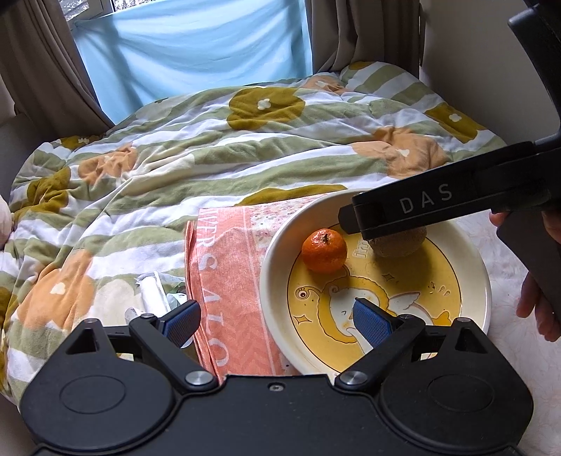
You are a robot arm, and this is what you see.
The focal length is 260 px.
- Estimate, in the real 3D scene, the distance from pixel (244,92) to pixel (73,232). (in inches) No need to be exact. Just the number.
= 29
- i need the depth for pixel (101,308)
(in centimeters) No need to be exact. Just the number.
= 45
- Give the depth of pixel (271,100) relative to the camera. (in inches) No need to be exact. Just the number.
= 31
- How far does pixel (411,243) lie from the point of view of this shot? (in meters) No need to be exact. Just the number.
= 0.20
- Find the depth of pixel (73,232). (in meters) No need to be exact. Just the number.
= 0.59
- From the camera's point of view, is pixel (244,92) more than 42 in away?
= No
